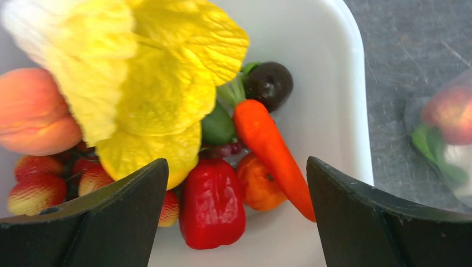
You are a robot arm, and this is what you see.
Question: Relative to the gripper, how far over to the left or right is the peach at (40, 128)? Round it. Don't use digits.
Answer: left: sixteen centimetres

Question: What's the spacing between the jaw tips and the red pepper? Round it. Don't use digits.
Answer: ten centimetres

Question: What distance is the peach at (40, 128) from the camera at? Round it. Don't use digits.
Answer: twenty centimetres

